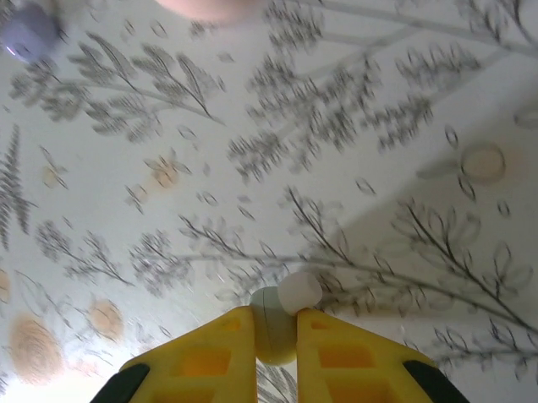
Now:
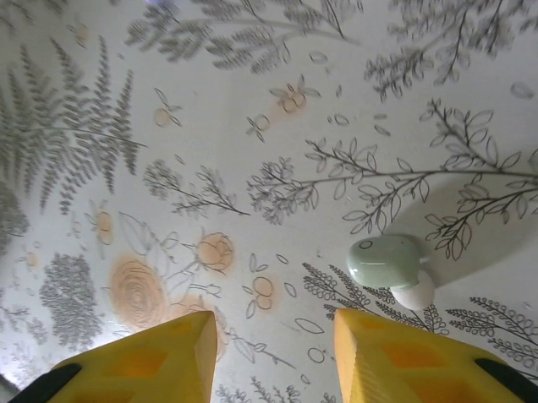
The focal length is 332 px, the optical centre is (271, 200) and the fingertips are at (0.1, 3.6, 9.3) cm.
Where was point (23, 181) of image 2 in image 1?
out of view
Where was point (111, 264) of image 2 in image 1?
[10, 323]
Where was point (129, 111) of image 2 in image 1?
[17, 167]
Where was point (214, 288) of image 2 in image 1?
[107, 355]
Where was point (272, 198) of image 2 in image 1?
[153, 270]
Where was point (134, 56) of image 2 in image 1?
[19, 110]
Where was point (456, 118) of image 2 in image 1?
[310, 208]
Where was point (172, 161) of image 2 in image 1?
[61, 224]
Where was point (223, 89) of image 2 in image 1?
[103, 155]
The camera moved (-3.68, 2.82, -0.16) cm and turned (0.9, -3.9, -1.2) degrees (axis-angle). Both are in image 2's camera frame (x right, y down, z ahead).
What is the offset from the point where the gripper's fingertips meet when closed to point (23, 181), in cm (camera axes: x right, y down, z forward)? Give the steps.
Same point in image 1: out of view, so can't triangulate
Depth by eye ≈ 20.9 cm
Right of the camera ≈ -15.9 cm
Down from the camera ≈ -1.3 cm
Offset = (right, down, depth) - fingertips = (-15.9, -1.3, 20.9) - (0.1, 3.6, 9.3) = (-16.0, -4.9, 11.6) cm
Between the fingers? no
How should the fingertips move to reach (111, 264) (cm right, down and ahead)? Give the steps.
Same point in image 1: (10, 323)
Lens distortion: small
Corrected for the turn = (10, 323) rotated by (-0.9, 3.9, 1.2) degrees = (41, 318)
Shift in x = 41 - 111 = -70 px
Pixels from centre = 41 - 271 = -230 px
Depth = (focal length · move right - pixels from centre · move ahead) / shift = (332 · (-3.68) - (-230) · (-0.16)) / (-70) = (-1221.76 - 36.8) / (-70) = -1258.56 / (-70) = 18.0 cm
Right of the camera = (x - centre x) · depth / focal length = (111 - 271) · 18.0 / 332 = -8.7 cm
Down from the camera = (y - centre y) · depth / focal length = (264 - 200) · 18.0 / 332 = 3.5 cm
Offset = (right, down, depth) - fingertips = (-8.7, 3.5, 18.0) - (0.1, 3.6, 9.3) = (-8.8, -0.1, 8.7) cm
Between the fingers? no
